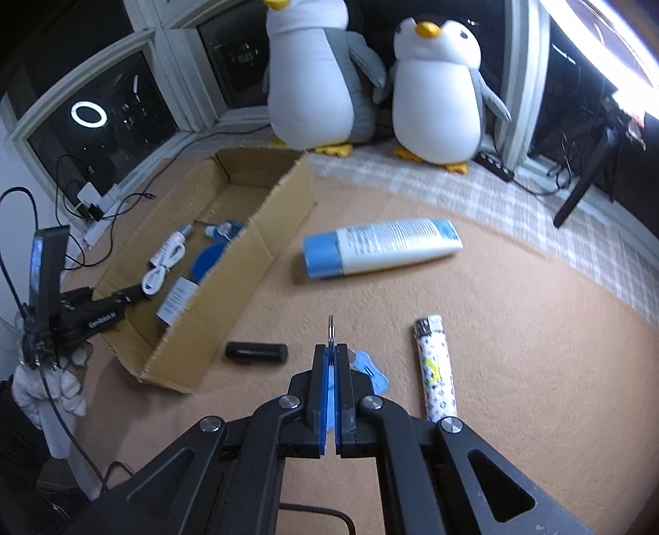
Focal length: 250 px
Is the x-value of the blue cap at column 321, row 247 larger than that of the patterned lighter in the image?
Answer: no
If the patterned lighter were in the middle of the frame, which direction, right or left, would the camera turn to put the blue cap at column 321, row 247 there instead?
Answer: left
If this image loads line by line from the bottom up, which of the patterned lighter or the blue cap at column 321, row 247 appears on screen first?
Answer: the patterned lighter
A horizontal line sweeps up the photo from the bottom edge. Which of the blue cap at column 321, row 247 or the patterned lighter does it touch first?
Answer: the patterned lighter
